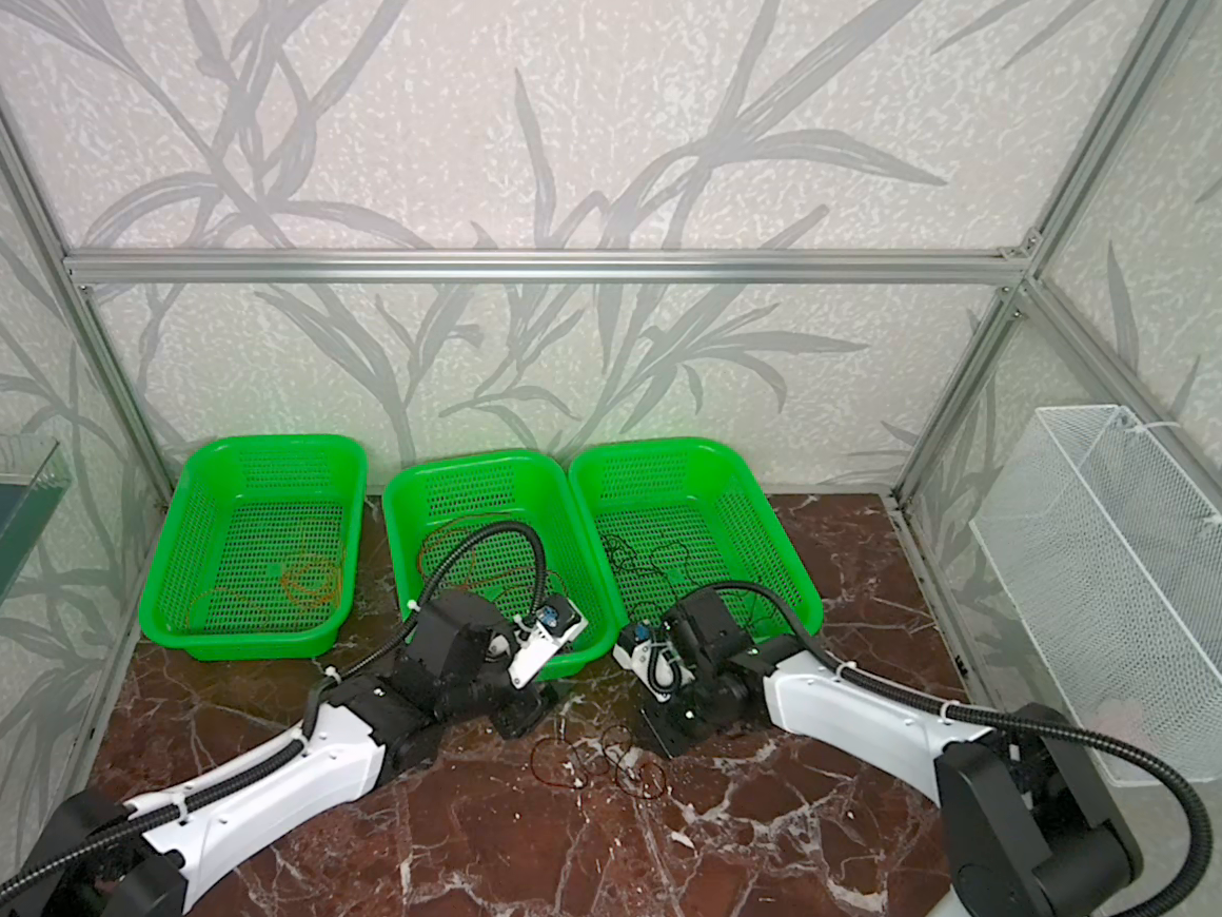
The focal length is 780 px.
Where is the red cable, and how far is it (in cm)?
(421, 553), 115.9 cm
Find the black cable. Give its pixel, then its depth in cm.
(636, 555), 114.2 cm
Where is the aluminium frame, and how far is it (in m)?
(1019, 269), 0.965 m
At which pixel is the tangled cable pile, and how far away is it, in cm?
(597, 762), 95.0 cm
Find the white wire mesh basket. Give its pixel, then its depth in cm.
(1203, 669), 61.5 cm
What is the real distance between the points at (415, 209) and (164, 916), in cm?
80.7
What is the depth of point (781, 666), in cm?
65.4
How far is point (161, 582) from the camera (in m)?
1.011
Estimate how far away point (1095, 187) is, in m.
0.878
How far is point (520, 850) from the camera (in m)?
0.880
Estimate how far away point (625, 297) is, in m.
1.031
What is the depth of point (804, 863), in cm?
87.0
